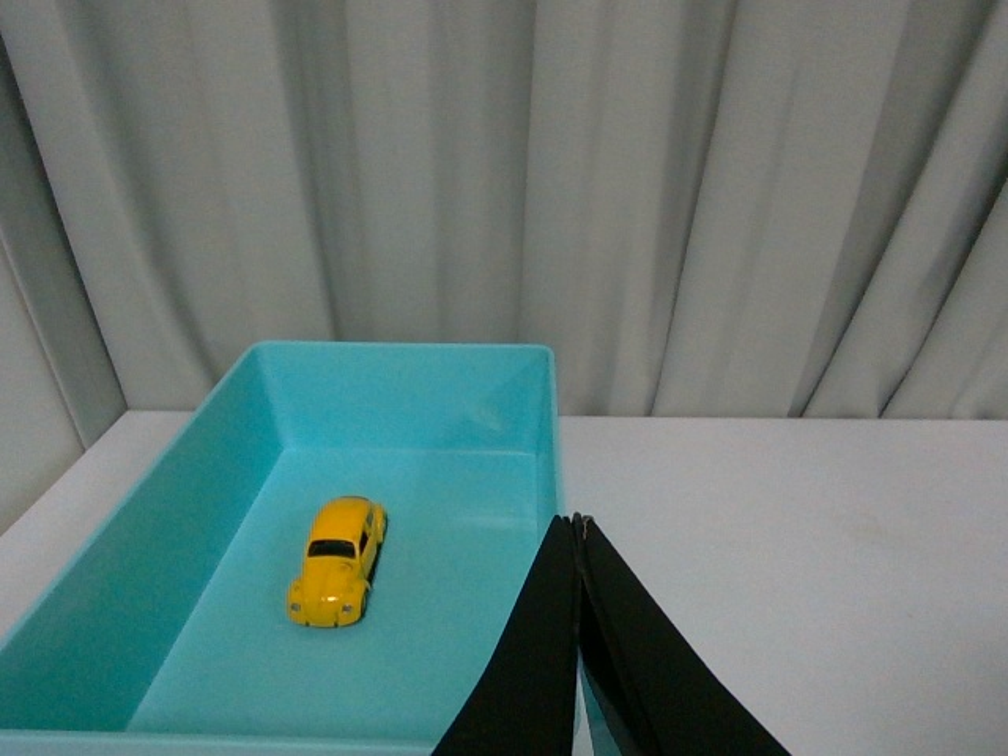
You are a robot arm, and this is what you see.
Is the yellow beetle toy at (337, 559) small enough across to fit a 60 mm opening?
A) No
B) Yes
B) Yes
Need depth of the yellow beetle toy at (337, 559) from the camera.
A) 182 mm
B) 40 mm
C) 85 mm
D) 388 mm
D) 388 mm
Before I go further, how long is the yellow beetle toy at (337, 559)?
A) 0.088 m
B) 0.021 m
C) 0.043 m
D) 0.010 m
A) 0.088 m
